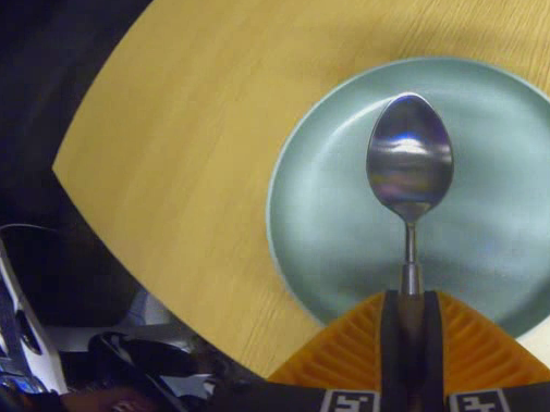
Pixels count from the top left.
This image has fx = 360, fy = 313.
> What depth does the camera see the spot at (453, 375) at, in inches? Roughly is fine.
3 inches.
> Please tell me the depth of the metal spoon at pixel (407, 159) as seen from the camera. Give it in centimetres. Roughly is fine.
15 centimetres.
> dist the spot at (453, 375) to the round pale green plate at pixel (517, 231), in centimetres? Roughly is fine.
14 centimetres.
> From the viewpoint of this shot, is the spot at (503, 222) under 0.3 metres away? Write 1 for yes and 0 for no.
1
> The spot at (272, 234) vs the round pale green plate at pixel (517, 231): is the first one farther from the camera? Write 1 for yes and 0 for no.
1
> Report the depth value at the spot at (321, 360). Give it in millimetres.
98 millimetres.
